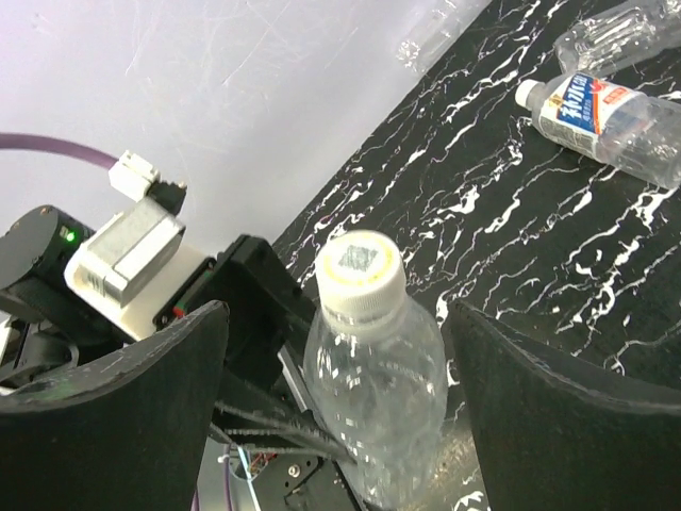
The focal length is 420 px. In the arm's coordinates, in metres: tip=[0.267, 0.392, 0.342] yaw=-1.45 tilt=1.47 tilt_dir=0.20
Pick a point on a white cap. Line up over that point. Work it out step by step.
White cap: pixel (358, 266)
Spot straight below the gripper: (339, 314)
Offset right in the picture: about 0.016 m
Offset up in the picture: about 0.008 m
Picture right, in the arm's axes = (cos(yaw), sin(yaw)) = (cos(-1.45), sin(-1.45)) = (0.121, -0.993)
Picture up, in the arm's axes = (-sin(yaw), cos(yaw)) = (0.993, 0.121)
Move = offset right * picture right + offset up * picture up = 0.016 * (0.121, -0.993) + 0.008 * (0.993, 0.121) = (0.010, -0.015) m
Target = tip + move = (0.267, 0.392) + (0.010, -0.015) = (0.277, 0.377) m
Distance to move = sqrt(0.010^2 + (-0.015)^2) = 0.018 m
Lined up before moving (within 0.02 m)? 0.018 < 0.02, so yes
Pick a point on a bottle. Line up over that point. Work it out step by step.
Bottle: pixel (375, 366)
Spot straight below the gripper: (339, 314)
Offset right in the picture: about 0.000 m
Offset up in the picture: about -0.012 m
Picture right, in the arm's axes = (cos(yaw), sin(yaw)) = (cos(-1.45), sin(-1.45)) = (0.121, -0.993)
Picture up, in the arm's axes = (-sin(yaw), cos(yaw)) = (0.993, 0.121)
Move = offset right * picture right + offset up * picture up = 0.000 * (0.121, -0.993) + (-0.012) * (0.993, 0.121) = (-0.012, -0.001) m
Target = tip + move = (0.267, 0.392) + (-0.012, -0.001) = (0.255, 0.391) m
Distance to move = sqrt((-0.012)^2 + (-0.001)^2) = 0.012 m
Lined up before moving (within 0.02 m)? 0.012 < 0.02, so yes
